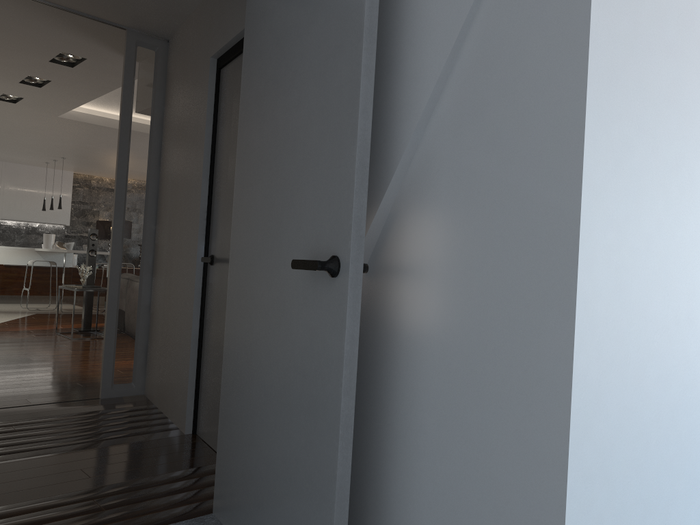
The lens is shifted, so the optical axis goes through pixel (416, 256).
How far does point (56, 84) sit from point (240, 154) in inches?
172

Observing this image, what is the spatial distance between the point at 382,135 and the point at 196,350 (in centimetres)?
216

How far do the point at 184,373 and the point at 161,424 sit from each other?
0.36 metres

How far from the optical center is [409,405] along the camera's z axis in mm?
1597

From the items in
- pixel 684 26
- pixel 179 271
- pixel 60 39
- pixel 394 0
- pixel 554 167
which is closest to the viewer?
pixel 554 167

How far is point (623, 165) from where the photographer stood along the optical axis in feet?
4.11

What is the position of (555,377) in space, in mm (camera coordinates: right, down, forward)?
(277, 240, 1197)

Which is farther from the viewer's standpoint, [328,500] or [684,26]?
[328,500]

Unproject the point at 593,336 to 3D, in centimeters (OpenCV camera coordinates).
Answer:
(35, 16, 120)

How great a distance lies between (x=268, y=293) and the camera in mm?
1971

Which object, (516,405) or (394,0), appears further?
(394,0)

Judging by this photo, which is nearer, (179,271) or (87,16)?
(179,271)

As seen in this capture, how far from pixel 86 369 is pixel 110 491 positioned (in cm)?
295

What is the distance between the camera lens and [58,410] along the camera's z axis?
3646 mm

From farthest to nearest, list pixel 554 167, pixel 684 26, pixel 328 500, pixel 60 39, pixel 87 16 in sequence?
pixel 60 39 > pixel 87 16 > pixel 328 500 > pixel 684 26 > pixel 554 167

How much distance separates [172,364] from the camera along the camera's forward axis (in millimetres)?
3613

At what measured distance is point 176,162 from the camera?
12.6 ft

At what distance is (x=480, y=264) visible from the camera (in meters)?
1.40

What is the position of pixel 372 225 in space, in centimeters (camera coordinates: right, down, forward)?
(-12, -9, 173)

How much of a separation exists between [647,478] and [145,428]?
293 cm

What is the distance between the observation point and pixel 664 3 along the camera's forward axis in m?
1.34

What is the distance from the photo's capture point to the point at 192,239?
3.43m

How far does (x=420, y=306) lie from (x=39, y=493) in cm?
188
